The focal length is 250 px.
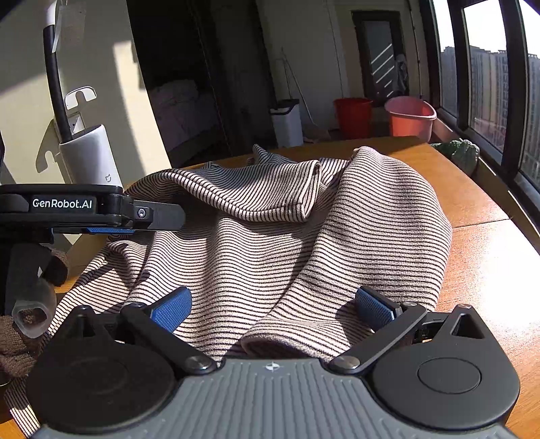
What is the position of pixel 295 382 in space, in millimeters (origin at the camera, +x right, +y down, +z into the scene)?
(5, 34, 49)

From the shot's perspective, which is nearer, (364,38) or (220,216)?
(220,216)

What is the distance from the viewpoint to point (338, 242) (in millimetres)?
186

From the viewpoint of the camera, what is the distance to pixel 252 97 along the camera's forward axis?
82.67 inches

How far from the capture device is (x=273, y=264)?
197mm

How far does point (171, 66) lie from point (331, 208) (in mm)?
2078

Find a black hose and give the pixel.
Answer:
[54, 84]

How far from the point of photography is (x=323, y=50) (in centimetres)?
181.5

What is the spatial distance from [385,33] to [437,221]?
95.78 inches

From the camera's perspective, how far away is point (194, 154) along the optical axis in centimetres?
209.2

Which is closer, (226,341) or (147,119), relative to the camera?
(226,341)

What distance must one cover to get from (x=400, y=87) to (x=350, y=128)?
71.9 cm

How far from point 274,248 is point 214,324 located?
0.284 ft

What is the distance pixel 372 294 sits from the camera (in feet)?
0.395

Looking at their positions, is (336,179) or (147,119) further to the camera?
(147,119)

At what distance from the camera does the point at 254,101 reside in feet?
6.982

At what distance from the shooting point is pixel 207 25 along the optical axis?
3.808 ft

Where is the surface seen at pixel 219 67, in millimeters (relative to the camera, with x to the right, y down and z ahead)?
(-341, -1051, 1348)
